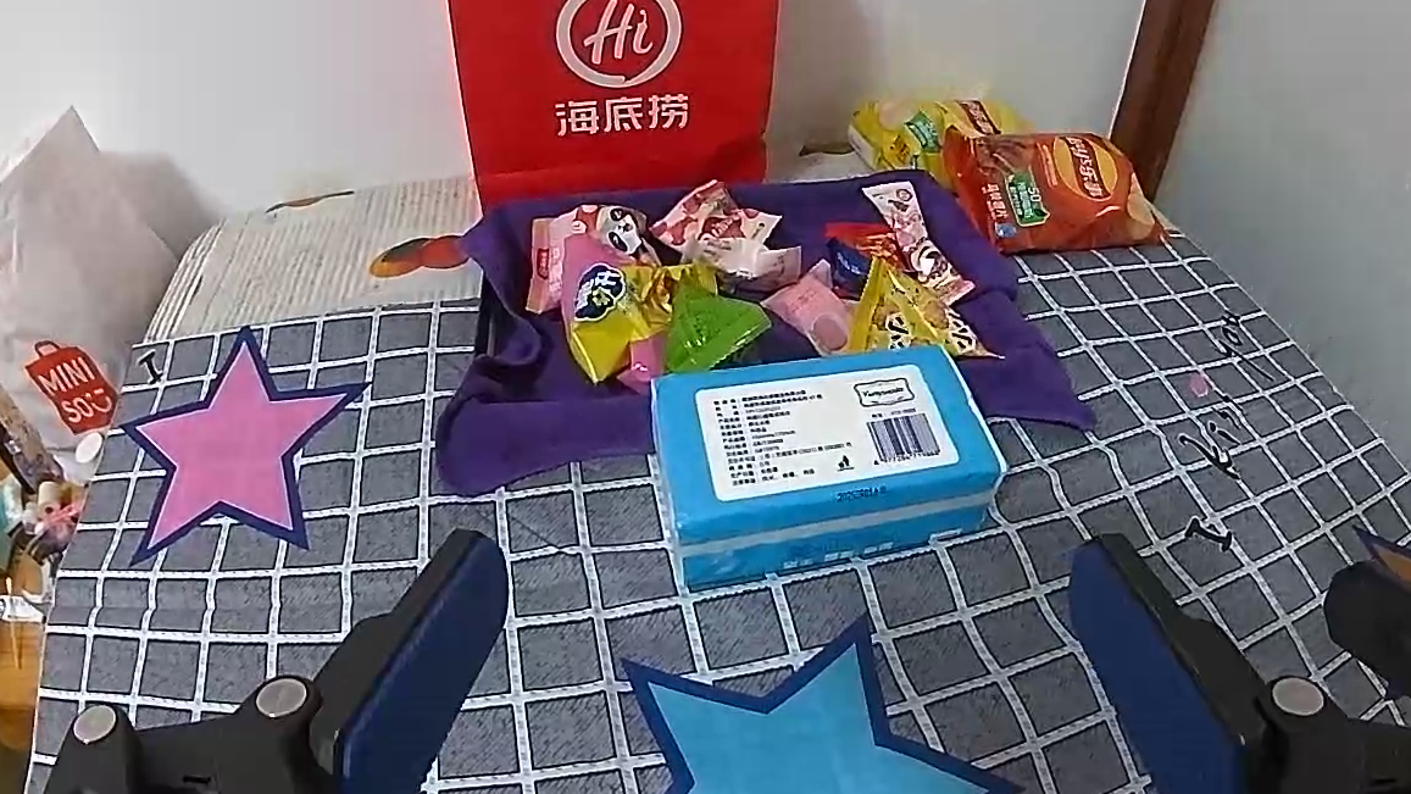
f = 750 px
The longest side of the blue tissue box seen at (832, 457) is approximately 15.5cm.
